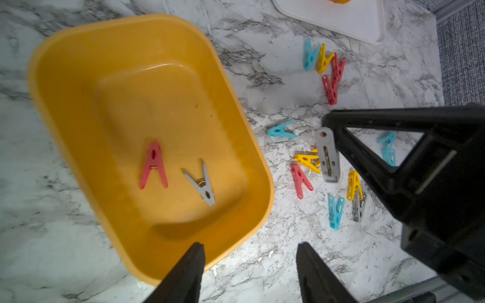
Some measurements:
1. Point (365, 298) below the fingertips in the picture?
Yes.
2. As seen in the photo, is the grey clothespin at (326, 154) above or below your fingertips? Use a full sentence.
In the photo, the grey clothespin at (326, 154) is above the fingertips.
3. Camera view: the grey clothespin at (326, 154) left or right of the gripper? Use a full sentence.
To line up with the grey clothespin at (326, 154), the gripper must shift right.
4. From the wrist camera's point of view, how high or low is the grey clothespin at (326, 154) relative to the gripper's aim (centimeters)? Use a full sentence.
In the wrist view, the vertical jog that puts the tool tip in line with the grey clothespin at (326, 154) is 2.5 centimetres up.
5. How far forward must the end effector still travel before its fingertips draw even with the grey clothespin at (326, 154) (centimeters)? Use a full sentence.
The approach depth from the fingertips to the grey clothespin at (326, 154) is about 6.0 centimetres.
